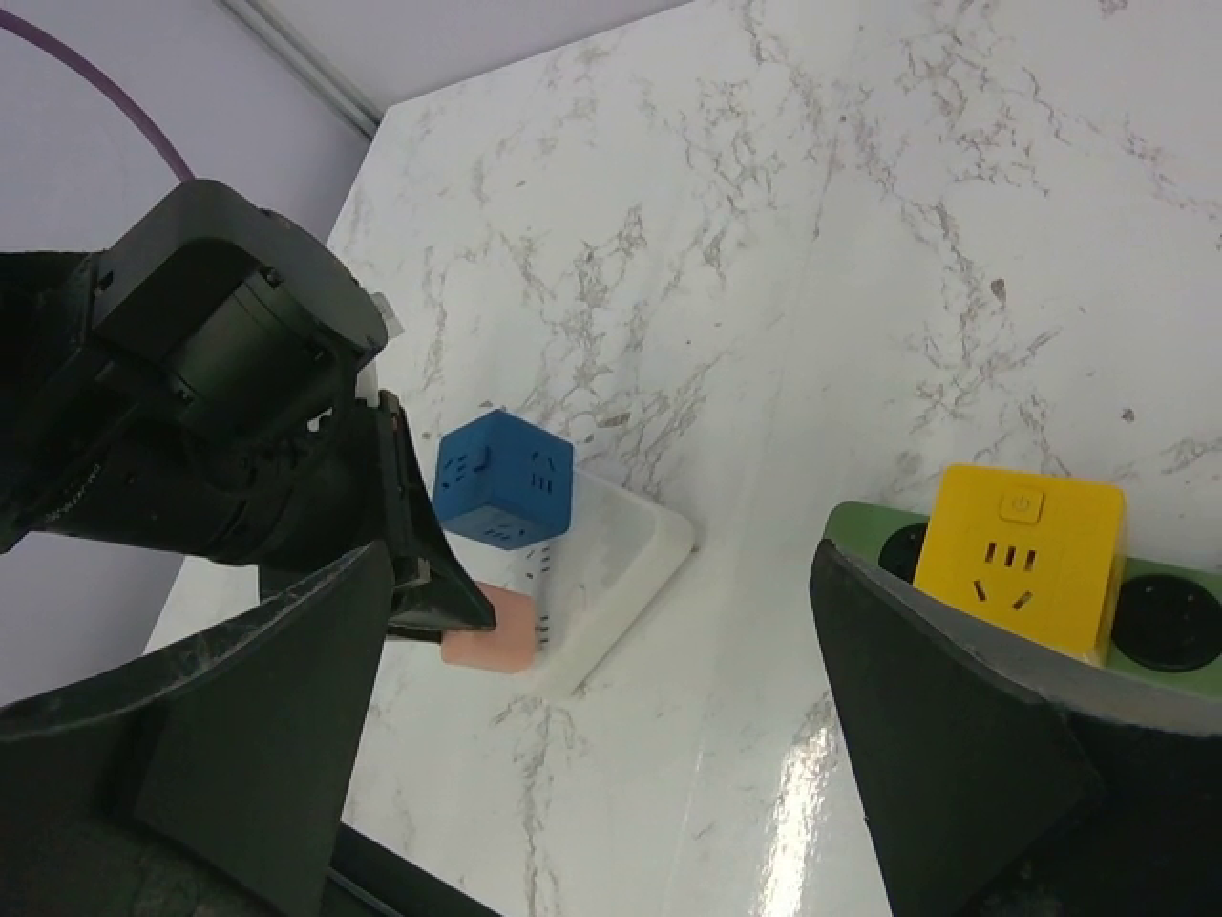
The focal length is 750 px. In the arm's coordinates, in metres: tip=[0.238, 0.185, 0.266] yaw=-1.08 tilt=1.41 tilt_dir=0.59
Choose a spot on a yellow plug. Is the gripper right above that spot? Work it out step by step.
Yellow plug: pixel (1024, 549)
Spot straight below the gripper: (903, 735)
Error right in the picture ≈ 0.071 m
Error up in the picture ≈ 0.043 m
Picture right, in the arm's axes = (cos(yaw), sin(yaw)) = (cos(-1.08), sin(-1.08)) = (0.471, -0.882)
Picture up, in the arm's axes = (-sin(yaw), cos(yaw)) = (0.882, 0.471)
Move = error right · picture right + error up · picture up = 0.071 · (0.471, -0.882) + 0.043 · (0.882, 0.471) = (0.071, -0.042) m
Target = tip + move = (0.238, 0.185) + (0.071, -0.042) = (0.309, 0.143) m
Length of the move = √(0.071² + (-0.042)²) = 0.082 m
Lined up (within 0.02 m)? 0.082 ≥ 0.02, so no
